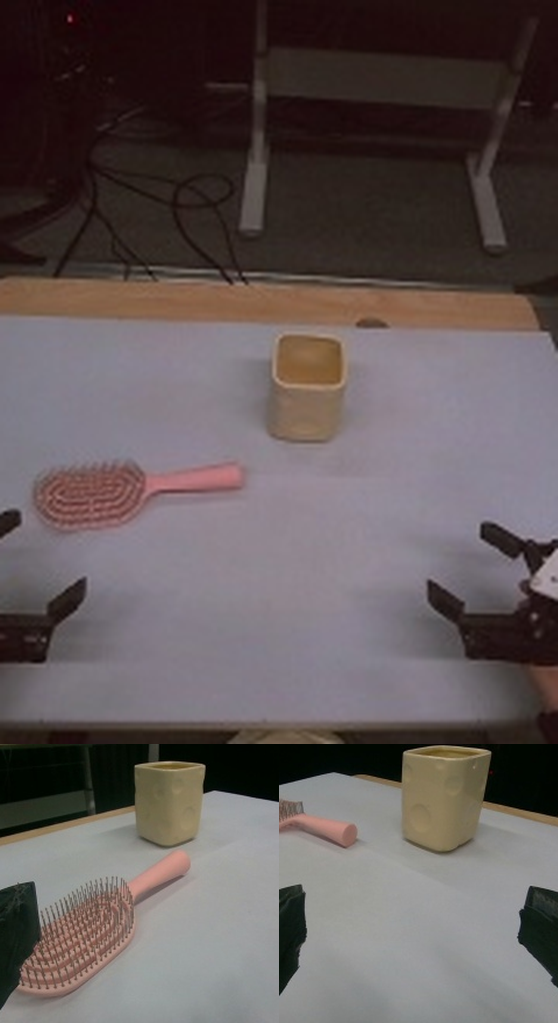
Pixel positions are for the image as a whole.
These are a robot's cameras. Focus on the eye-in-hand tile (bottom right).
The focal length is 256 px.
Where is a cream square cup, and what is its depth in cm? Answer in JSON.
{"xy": [443, 796], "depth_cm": 27.1}
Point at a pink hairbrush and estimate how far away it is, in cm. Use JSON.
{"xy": [293, 817], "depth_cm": 37.3}
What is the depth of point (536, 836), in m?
0.354
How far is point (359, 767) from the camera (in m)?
1.509
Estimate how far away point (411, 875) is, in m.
0.281
